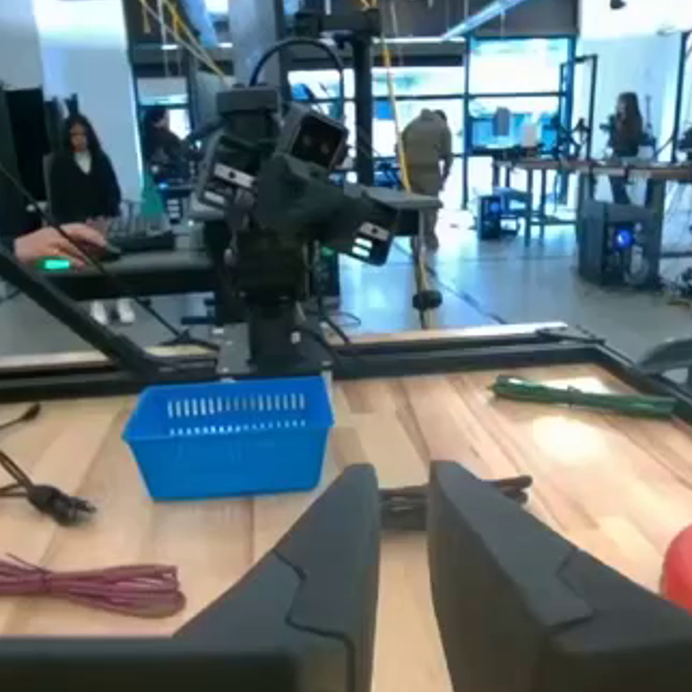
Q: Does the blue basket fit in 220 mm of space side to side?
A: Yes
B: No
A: A
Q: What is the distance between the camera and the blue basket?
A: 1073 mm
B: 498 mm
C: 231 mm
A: B
